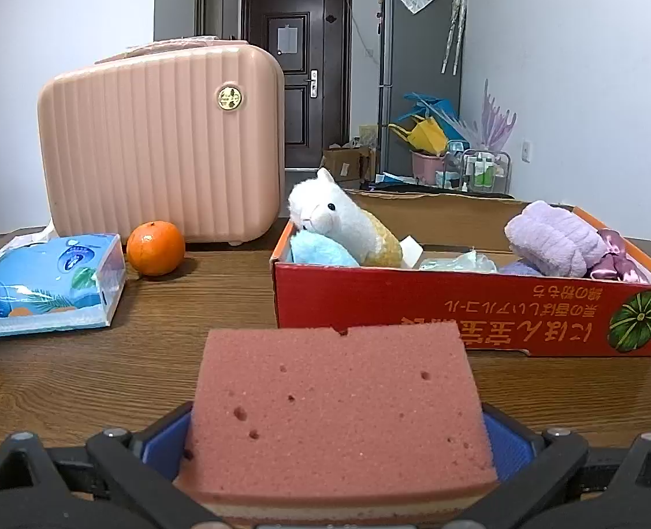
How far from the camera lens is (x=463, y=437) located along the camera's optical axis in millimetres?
121

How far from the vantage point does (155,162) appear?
45.9cm

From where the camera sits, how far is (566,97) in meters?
1.355

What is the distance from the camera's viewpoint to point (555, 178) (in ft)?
4.928

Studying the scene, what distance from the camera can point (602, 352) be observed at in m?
0.296

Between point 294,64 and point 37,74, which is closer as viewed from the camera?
point 37,74

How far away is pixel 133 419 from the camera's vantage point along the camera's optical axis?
24.4 cm

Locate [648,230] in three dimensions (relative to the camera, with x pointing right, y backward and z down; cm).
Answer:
(87.1, -92.9, -11.3)

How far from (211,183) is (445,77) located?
9.108 ft

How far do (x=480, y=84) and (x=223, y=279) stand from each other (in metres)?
2.444

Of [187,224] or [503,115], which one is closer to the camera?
[187,224]

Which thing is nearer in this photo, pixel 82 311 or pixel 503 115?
pixel 82 311

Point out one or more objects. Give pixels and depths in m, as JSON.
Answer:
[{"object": "ribbed pink hard case", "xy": [164, 142], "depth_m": 0.451}, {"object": "brown wood-grain counter", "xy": [54, 373], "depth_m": 0.280}, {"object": "orange", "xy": [156, 249], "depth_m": 0.421}, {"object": "pale blue soft toy", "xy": [323, 252], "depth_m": 0.300}, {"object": "white plush alpaca", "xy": [331, 211], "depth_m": 0.338}, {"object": "shiny purple satin bow", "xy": [617, 263], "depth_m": 0.307}]

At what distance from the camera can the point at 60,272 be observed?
12.91 inches

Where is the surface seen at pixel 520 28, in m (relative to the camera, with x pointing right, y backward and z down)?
(0.912, -1.700, -1.156)

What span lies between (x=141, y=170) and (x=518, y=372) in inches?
17.24

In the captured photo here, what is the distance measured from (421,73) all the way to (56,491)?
3118mm

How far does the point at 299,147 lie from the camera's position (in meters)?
4.729
